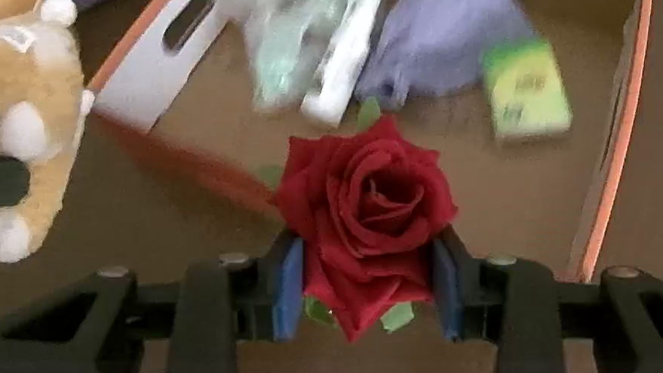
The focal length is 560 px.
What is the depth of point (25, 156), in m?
0.171
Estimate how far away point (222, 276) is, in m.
0.089
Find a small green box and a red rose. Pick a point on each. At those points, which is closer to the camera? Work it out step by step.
Small green box: pixel (529, 104), depth ≈ 34.9 cm
Red rose: pixel (366, 199), depth ≈ 13.2 cm
Compare the depths: 13.2 < 34.9
Answer: red rose
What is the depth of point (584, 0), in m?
0.390
